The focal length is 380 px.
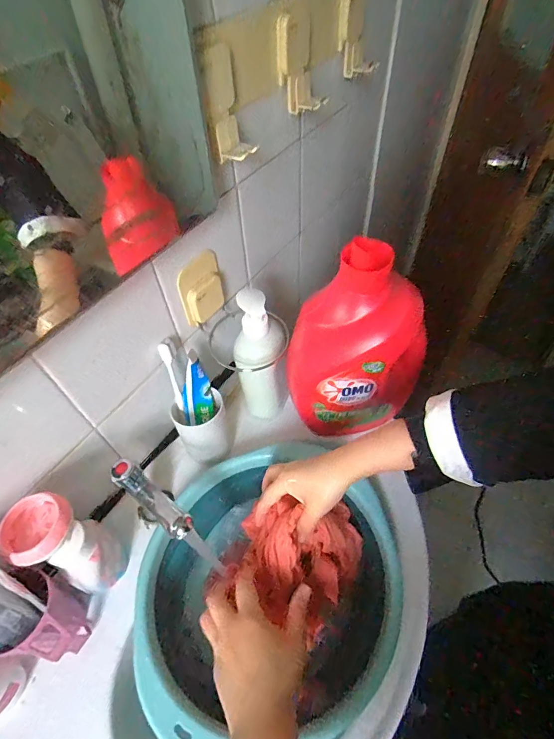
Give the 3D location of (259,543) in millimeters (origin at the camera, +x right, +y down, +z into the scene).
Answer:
(-20, 202, 445)

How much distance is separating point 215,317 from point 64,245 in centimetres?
26.2

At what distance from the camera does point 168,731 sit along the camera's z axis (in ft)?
1.185

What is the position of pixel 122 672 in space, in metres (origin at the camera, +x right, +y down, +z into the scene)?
(-0.169, 0.332, 0.418)

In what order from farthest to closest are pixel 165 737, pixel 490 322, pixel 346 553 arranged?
pixel 490 322, pixel 346 553, pixel 165 737

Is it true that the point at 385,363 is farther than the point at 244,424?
No

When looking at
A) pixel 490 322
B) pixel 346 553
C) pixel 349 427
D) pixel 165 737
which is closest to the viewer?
pixel 165 737

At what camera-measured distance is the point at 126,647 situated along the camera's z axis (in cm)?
43.4

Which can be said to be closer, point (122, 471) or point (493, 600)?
point (122, 471)

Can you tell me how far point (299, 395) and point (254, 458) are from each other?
111 mm

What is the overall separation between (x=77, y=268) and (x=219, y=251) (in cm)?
24.7

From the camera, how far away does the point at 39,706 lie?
0.418 metres

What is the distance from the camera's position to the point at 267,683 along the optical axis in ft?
0.991

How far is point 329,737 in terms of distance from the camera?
0.363 metres

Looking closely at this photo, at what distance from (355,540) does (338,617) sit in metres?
0.085

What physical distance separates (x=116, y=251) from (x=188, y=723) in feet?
1.811

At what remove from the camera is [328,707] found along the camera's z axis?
383 millimetres

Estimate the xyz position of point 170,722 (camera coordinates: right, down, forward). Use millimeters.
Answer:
(-102, 338, 366)

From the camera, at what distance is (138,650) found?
399mm

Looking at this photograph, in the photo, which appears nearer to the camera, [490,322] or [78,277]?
[78,277]

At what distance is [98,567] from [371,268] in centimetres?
43.3

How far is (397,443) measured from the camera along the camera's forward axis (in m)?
0.383

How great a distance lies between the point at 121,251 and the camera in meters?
0.538
